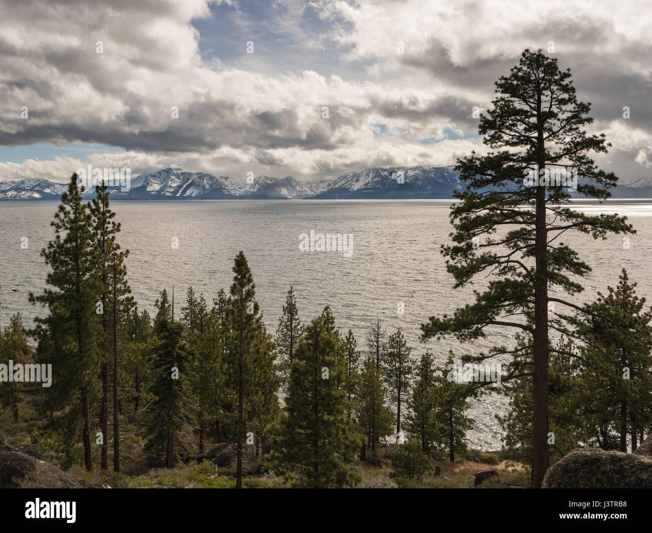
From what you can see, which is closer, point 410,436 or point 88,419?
point 88,419

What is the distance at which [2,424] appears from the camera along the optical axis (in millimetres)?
36531

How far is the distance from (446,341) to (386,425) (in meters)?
20.7

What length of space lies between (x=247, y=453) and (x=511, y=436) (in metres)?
21.8

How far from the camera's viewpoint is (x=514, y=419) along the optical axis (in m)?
27.5

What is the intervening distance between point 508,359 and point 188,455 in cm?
4110

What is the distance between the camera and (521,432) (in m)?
25.6

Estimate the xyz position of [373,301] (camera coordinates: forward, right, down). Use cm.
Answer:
(7319, 976, 713)

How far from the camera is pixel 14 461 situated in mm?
11328

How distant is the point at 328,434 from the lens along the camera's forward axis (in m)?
20.0

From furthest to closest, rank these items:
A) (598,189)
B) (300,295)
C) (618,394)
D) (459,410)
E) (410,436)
1. (300,295)
2. (459,410)
3. (410,436)
4. (618,394)
5. (598,189)

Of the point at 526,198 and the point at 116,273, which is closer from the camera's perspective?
the point at 526,198

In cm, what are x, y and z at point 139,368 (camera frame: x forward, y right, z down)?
(4125, -2163, 1182)

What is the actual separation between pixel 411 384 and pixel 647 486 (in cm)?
4078

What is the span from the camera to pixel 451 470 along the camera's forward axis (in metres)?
35.6

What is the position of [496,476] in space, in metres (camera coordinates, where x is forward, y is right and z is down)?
(28.56, 13.73, 16.89)

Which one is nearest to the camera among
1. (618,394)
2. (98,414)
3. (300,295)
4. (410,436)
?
(618,394)

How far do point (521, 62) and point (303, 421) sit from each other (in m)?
19.8

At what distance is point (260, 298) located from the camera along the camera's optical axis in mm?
75000

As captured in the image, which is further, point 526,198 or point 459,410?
point 459,410

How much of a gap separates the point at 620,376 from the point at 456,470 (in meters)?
26.0

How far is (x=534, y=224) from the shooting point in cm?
1376

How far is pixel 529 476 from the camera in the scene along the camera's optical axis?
2542 centimetres
